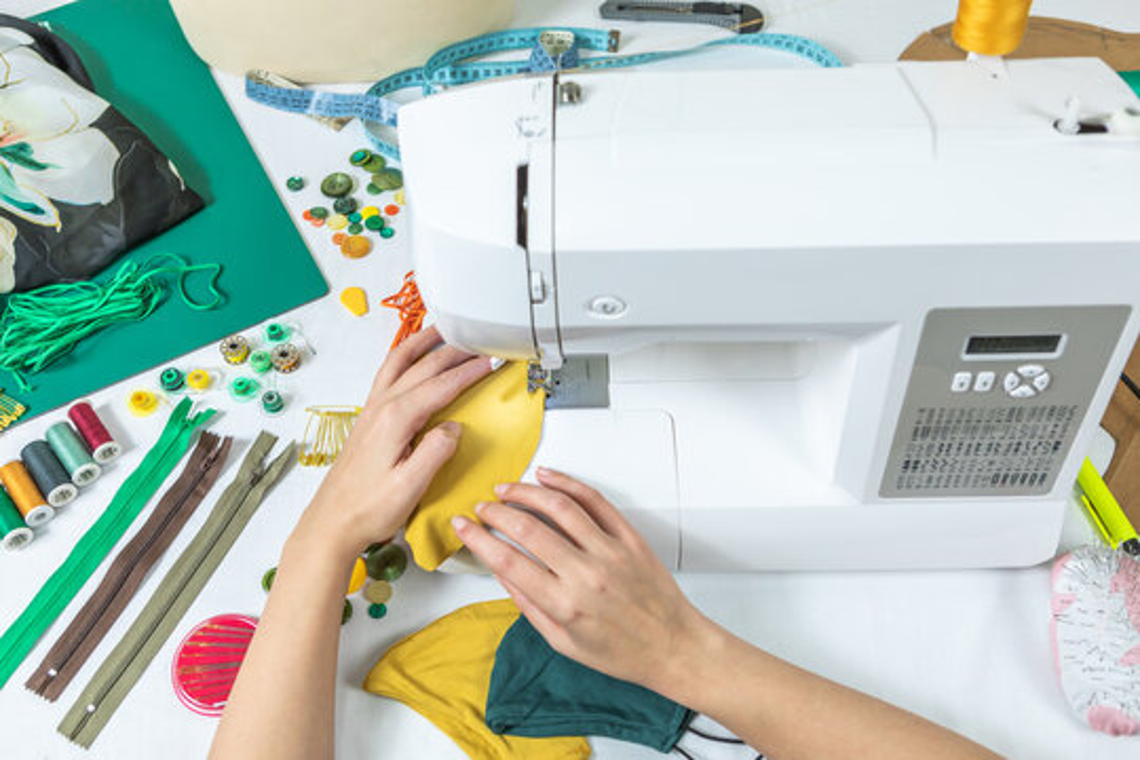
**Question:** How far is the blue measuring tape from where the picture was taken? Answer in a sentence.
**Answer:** The depth of the blue measuring tape is 118.0 centimetres.

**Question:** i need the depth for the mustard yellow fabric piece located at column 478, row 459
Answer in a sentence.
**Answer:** The camera sees the mustard yellow fabric piece located at column 478, row 459 at a depth of 86.6 centimetres.

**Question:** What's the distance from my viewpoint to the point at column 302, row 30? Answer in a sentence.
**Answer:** The point at column 302, row 30 has a depth from the camera of 114.3 centimetres.

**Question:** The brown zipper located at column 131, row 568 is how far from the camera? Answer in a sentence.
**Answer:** By my estimate, the brown zipper located at column 131, row 568 is 91.6 centimetres from the camera.

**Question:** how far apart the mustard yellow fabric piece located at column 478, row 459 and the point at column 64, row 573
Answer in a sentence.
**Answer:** The point at column 64, row 573 lies at a distance from the mustard yellow fabric piece located at column 478, row 459 of about 27.6 centimetres.

